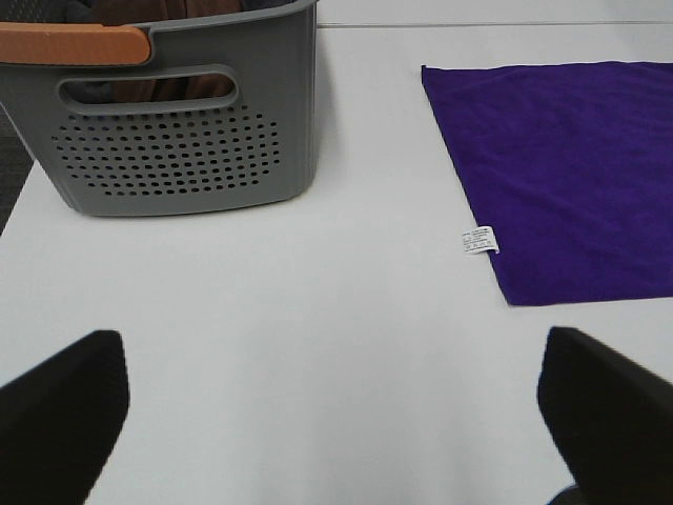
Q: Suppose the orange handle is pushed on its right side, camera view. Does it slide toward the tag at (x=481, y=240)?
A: no
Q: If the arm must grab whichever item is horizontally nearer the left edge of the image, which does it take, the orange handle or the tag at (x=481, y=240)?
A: the orange handle
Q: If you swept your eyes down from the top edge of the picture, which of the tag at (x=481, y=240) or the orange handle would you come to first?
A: the orange handle
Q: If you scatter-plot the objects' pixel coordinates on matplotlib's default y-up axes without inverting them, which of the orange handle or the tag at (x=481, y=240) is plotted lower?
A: the orange handle
